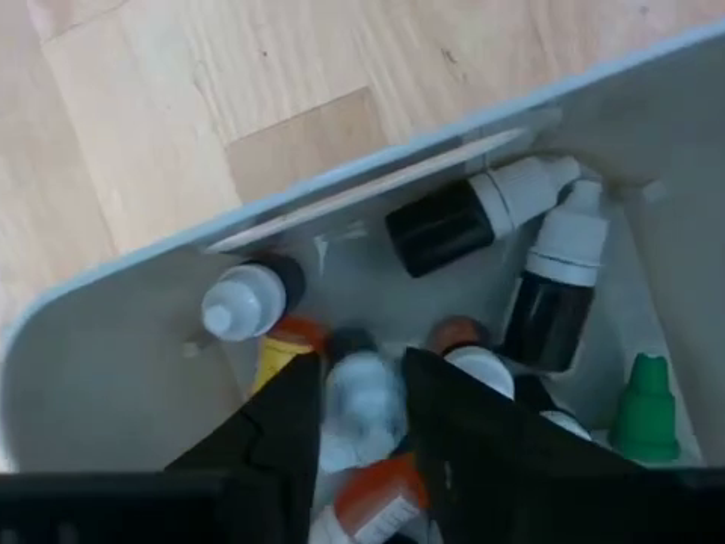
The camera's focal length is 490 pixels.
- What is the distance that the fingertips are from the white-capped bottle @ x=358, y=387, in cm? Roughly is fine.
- 1 centimeter.
